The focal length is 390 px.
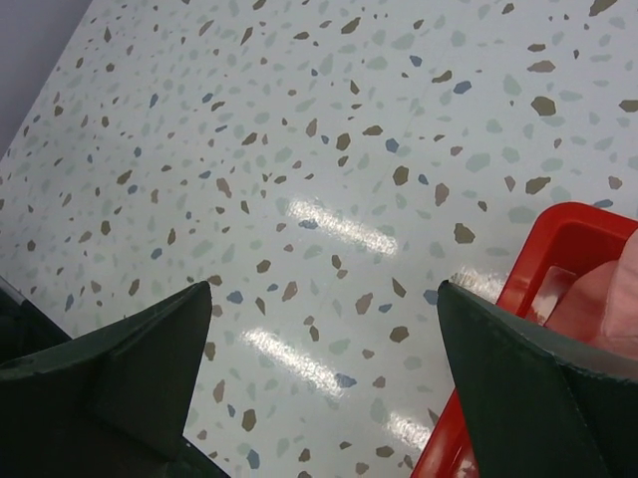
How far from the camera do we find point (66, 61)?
0.608 metres

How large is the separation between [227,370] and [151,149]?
29.2 centimetres

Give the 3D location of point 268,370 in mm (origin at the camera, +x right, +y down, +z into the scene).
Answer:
(-53, 114, 354)

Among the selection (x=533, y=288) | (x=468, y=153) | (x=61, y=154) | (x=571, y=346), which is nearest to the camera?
(x=571, y=346)

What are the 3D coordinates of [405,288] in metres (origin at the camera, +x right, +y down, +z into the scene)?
(0.065, 0.036, 0.328)

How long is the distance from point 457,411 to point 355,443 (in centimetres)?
11.9

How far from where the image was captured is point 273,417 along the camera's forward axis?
13.43 inches

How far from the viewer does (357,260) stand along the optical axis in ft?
1.149

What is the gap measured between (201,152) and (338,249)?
21.2cm

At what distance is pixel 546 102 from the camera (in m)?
0.324

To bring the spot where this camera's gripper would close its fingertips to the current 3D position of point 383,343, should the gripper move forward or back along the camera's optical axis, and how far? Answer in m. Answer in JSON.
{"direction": "forward", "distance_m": 0.174}

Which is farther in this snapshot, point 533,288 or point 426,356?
point 426,356

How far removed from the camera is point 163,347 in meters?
0.107

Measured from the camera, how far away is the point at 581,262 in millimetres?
258

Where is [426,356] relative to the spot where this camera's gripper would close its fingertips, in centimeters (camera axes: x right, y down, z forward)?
(8.0, 7.0, 15.9)

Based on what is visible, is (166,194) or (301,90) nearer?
(301,90)

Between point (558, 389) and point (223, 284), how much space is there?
35.5 centimetres

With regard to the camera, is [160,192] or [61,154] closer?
[160,192]

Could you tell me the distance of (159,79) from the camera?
51.3cm

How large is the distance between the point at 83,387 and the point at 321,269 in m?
0.291

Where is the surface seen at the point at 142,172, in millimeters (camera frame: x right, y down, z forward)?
(-227, -89, 480)

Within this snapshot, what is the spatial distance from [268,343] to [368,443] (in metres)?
0.121

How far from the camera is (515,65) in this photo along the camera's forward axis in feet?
1.122

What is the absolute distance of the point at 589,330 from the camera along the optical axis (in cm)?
23.3

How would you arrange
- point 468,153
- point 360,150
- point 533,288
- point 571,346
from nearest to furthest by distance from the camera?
1. point 571,346
2. point 533,288
3. point 468,153
4. point 360,150

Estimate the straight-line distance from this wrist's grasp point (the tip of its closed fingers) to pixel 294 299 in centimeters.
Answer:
21.7

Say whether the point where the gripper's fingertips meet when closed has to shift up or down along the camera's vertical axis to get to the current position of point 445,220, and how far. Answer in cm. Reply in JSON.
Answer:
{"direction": "up", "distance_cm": 3.9}
